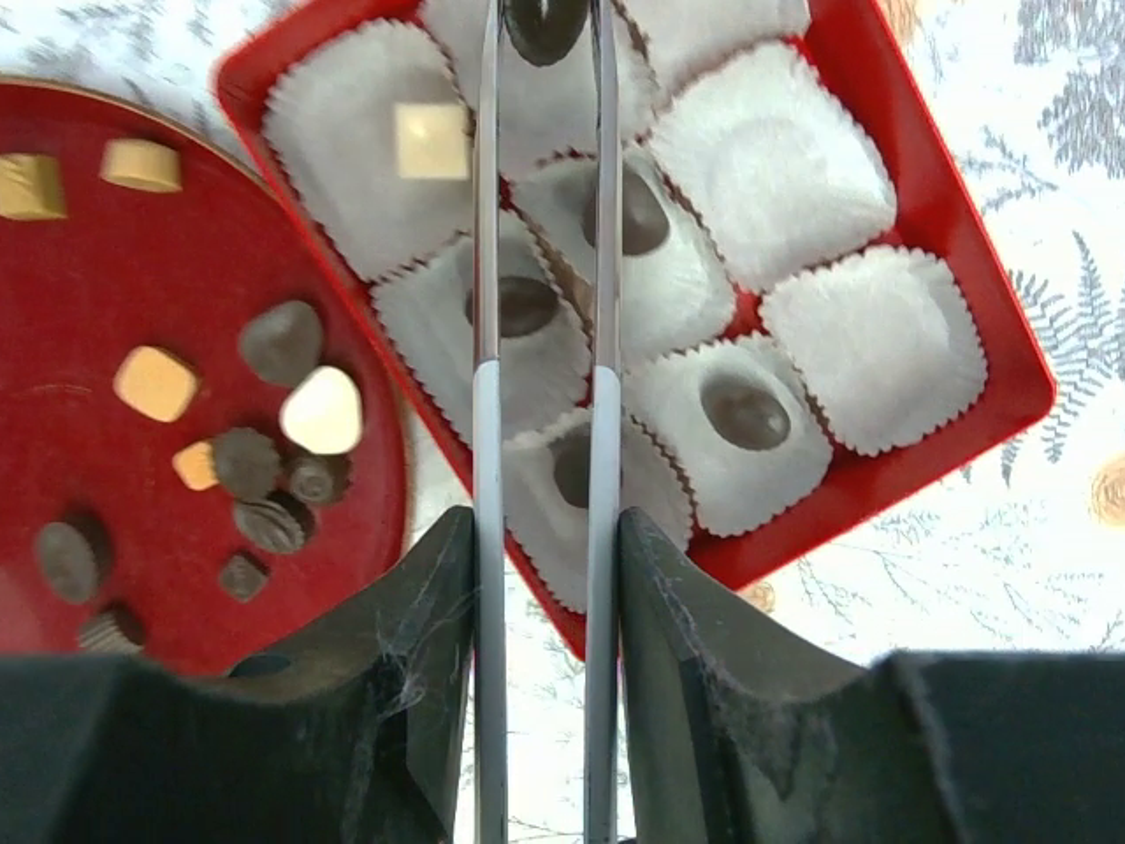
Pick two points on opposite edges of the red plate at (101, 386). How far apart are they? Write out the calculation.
Physical size ≈ 21.3 cm
Opposite edges: (101, 97), (101, 607)
Apparent size = 607 − 97 = 510 px
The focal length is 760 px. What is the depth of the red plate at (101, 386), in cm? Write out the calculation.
Depth = focal length × physical size ÷ apparent size = 760 × 21.3 ÷ 510 = 31.7 cm
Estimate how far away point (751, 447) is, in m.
0.315
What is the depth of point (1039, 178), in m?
0.312
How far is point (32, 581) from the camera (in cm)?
33.4
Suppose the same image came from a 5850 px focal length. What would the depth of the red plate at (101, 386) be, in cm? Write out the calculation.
Depth = focal length × physical size ÷ apparent size = 5850 × 21.3 ÷ 510 = 244.3 cm
